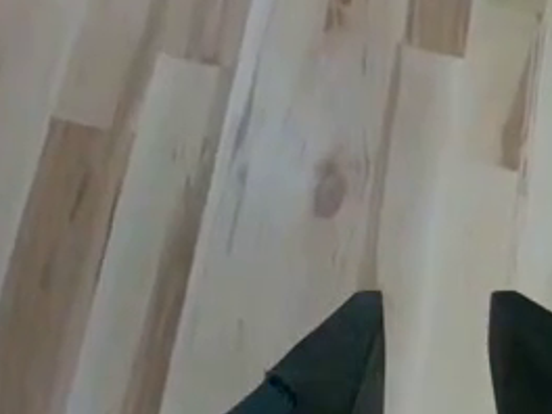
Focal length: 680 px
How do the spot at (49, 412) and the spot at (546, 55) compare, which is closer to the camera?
The spot at (49, 412).
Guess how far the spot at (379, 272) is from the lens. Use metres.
0.376 m.
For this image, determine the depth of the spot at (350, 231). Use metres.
0.380 m.
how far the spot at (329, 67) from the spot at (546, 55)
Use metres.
0.142 m.
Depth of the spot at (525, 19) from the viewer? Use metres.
0.415 m.
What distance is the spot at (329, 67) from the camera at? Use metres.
0.399 m.
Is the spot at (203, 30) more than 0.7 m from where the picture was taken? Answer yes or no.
No.
